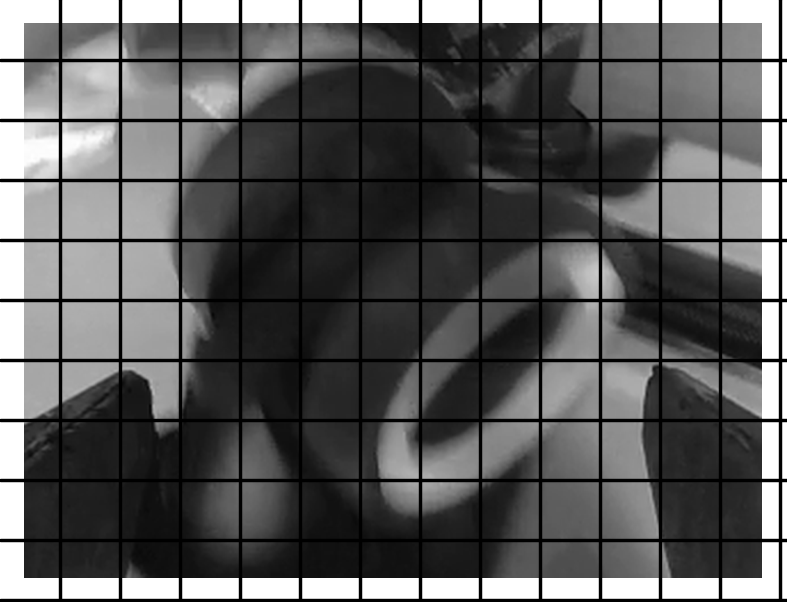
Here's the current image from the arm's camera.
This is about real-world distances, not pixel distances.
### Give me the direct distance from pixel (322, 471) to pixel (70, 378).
15.9 inches

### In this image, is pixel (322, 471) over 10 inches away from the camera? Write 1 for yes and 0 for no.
0

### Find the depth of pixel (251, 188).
5.0 inches

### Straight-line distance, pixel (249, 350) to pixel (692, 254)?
4.8 inches

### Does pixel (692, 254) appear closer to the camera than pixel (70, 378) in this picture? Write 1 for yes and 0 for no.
1

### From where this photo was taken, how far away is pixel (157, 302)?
17.2 inches

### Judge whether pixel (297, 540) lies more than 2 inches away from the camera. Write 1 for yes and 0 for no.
1

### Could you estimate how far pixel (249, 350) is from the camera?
5.3 inches

